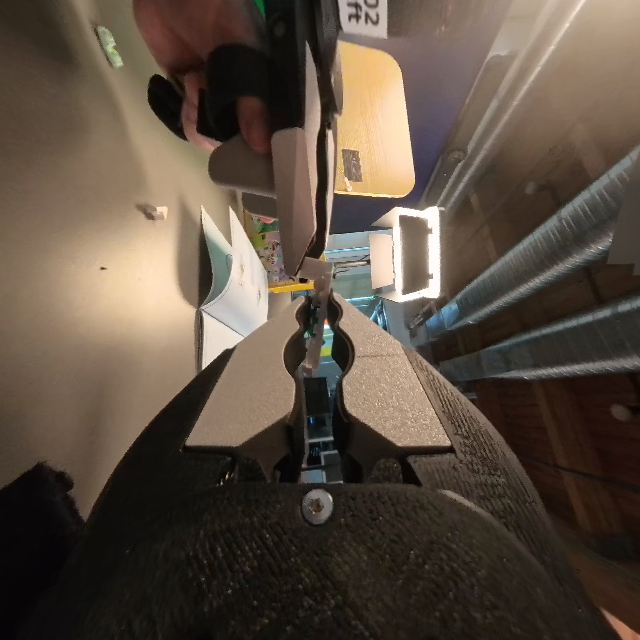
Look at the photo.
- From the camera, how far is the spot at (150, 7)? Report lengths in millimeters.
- About 135 millimeters.
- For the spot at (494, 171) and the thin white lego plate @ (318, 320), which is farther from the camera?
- The spot at (494, 171).
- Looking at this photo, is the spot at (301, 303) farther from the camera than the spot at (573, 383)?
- Nope.
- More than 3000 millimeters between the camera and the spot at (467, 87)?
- Nope.
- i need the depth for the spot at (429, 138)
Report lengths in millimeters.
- About 1669 millimeters.
